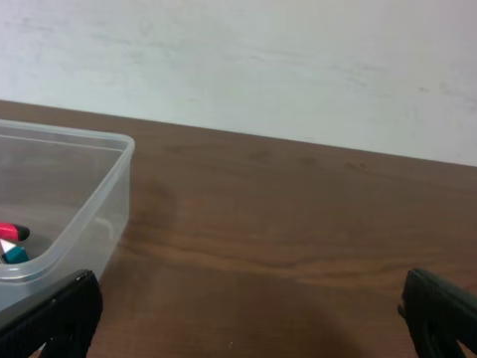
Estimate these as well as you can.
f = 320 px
### What lateral correction lines the TCP up with the container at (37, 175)?
Maybe 0.229 m left.

### Distance of the container from the lens?
Close to 0.349 m.

